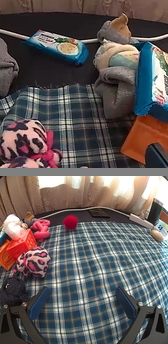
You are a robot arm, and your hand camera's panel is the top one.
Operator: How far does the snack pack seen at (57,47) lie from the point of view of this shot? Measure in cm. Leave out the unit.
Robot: 28.5
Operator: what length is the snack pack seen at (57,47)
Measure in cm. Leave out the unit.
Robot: 10.2
